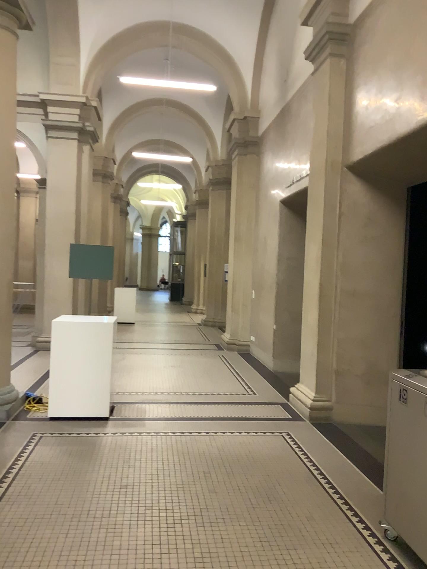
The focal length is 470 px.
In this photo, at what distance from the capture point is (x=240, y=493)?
3316 millimetres

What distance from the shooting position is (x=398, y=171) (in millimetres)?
4539

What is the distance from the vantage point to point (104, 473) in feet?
11.6

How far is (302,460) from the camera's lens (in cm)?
394

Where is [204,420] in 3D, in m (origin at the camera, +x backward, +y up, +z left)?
(-4.88, -1.46, 0.08)

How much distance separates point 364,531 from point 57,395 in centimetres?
318

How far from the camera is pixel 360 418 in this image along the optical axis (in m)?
4.98

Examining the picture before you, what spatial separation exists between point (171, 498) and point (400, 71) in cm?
378

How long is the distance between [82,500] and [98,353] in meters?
1.87

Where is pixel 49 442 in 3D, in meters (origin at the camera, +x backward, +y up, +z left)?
(-4.10, -1.42, 1.42)

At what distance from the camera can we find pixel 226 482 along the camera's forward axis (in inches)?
137

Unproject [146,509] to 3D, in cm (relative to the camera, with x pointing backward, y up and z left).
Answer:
(-304, -148, 42)

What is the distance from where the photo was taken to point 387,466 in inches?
111

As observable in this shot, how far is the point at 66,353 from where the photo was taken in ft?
15.8

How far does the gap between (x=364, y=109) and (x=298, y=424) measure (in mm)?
3221

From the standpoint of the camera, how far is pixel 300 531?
2879 mm
